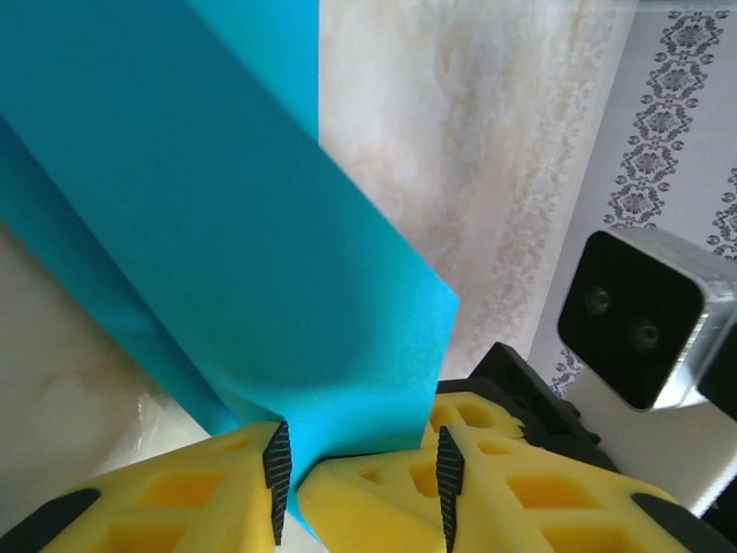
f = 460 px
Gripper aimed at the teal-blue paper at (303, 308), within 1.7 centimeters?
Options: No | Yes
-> No
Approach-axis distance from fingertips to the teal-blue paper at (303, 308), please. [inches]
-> 0.2 inches
